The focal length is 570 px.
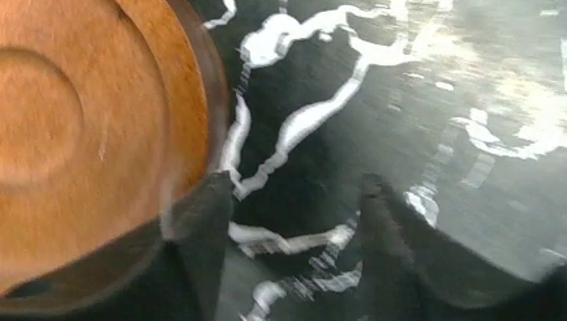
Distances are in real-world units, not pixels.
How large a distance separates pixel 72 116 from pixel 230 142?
0.050 meters

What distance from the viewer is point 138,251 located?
3.69 inches

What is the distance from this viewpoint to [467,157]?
0.599 ft

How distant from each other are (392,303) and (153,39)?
98 mm

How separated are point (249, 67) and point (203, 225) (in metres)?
0.082

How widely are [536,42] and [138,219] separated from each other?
0.132 meters

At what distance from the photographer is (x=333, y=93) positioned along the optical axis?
182 millimetres

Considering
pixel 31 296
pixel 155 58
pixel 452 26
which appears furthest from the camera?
pixel 452 26

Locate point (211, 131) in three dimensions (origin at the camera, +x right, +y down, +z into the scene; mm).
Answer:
(-20, -8, 157)

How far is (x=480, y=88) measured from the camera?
17.8 centimetres

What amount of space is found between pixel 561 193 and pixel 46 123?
16.0cm

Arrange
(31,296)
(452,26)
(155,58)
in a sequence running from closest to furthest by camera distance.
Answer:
(31,296) < (155,58) < (452,26)

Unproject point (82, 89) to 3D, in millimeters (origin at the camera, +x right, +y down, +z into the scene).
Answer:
(-54, -19, 155)

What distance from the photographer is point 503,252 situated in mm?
188

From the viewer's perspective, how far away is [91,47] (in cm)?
15.2

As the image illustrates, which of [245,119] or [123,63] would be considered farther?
[245,119]

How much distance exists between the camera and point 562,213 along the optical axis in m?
0.184

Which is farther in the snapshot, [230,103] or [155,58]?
[230,103]

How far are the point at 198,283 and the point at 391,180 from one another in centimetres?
9.5

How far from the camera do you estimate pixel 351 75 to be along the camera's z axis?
7.09 inches

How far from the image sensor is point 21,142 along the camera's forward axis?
16.1cm

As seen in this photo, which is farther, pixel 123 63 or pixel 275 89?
pixel 275 89

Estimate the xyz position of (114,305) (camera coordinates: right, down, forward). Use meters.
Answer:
(-0.020, 0.017, 0.070)
